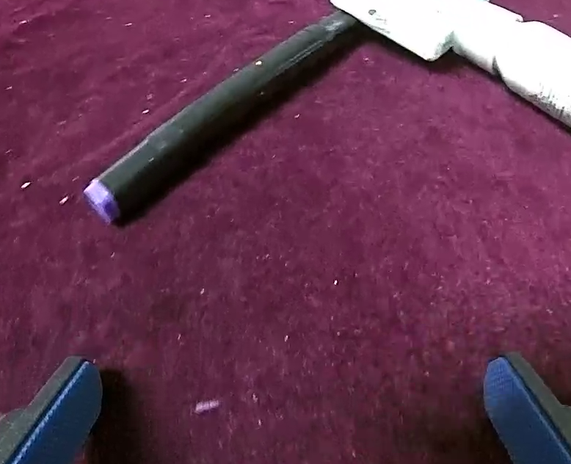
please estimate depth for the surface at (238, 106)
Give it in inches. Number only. 6.2
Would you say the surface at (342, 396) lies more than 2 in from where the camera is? yes
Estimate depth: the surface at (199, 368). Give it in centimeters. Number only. 11.4
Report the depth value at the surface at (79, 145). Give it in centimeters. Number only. 16.3
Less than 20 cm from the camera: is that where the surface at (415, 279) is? yes
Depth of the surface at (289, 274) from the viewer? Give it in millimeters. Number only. 129
